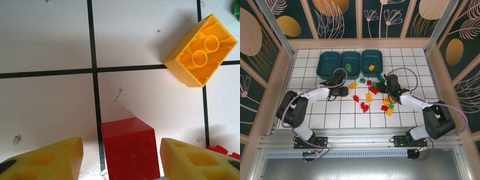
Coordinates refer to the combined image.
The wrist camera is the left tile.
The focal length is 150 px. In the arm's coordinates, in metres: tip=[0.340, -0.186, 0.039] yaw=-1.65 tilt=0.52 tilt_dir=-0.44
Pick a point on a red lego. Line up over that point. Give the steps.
Red lego: pixel (129, 150)
Going straight down, the gripper lands at: (121, 144)
Gap right in the picture ≈ 0.002 m
Gap up in the picture ≈ 0.000 m
Picture right, in the arm's axes = (cos(yaw), sin(yaw)) = (cos(-1.65), sin(-1.65)) = (-0.079, -0.997)
Picture up, in the arm's axes = (-sin(yaw), cos(yaw)) = (0.997, -0.079)
Move = gap right × picture right + gap up × picture up = 0.002 × (-0.079, -0.997) + 0.000 × (0.997, -0.079) = (0.000, -0.002) m
Target = tip + move = (0.340, -0.186) + (0.000, -0.002) = (0.340, -0.188) m
Length of the move = √(0.000² + (-0.002)²) = 0.002 m
Lined up to begin with (within 0.02 m)? 0.002 < 0.02, so yes
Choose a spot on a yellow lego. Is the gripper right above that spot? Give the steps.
Yellow lego: pixel (200, 56)
Going straight down, the gripper lands at: (121, 144)
Gap right in the picture ≈ 0.064 m
Gap up in the picture ≈ 0.061 m
Picture right, in the arm's axes = (cos(yaw), sin(yaw)) = (cos(-1.65), sin(-1.65)) = (-0.079, -0.997)
Picture up, in the arm's axes = (-sin(yaw), cos(yaw)) = (0.997, -0.079)
Move = gap right × picture right + gap up × picture up = 0.064 × (-0.079, -0.997) + 0.061 × (0.997, -0.079) = (0.056, -0.069) m
Target = tip + move = (0.340, -0.186) + (0.056, -0.069) = (0.396, -0.255) m
Length of the move = √(0.056² + (-0.069)²) = 0.089 m
Lined up (within 0.02 m)? 0.089 ≥ 0.02, so no
